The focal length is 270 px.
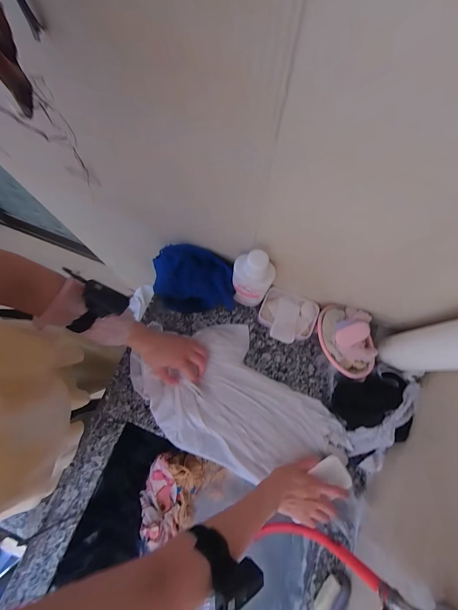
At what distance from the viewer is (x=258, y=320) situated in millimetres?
654

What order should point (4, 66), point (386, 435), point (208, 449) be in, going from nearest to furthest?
point (4, 66)
point (386, 435)
point (208, 449)

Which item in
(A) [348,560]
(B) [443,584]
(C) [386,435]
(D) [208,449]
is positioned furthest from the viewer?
(D) [208,449]

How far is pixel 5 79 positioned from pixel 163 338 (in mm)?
408

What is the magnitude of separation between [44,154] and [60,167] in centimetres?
3.1

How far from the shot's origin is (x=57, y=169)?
51.7cm

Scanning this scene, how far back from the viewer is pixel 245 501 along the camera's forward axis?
46.6 cm

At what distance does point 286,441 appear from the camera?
58.0cm

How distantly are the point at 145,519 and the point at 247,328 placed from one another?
48.2 centimetres

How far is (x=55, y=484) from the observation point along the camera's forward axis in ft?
1.815

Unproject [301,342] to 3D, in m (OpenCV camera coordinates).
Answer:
(0.172, 0.088, 0.643)

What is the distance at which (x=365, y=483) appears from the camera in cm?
57.3

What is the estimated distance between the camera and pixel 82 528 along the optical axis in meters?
0.618

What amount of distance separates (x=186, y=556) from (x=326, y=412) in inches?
14.62

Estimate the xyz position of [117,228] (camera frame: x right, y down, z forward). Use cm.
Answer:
(-29.6, -20.4, 72.1)

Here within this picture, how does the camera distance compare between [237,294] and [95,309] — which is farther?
[237,294]

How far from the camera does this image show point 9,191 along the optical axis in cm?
112.8

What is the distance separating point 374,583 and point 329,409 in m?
0.276

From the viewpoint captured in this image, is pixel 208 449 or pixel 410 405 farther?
pixel 208 449

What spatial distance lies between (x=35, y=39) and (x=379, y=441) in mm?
750

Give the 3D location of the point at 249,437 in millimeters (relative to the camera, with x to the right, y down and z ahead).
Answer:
(44, 286, 586)

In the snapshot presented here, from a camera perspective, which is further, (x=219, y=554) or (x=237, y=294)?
(x=237, y=294)

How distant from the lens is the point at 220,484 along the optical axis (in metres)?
0.685
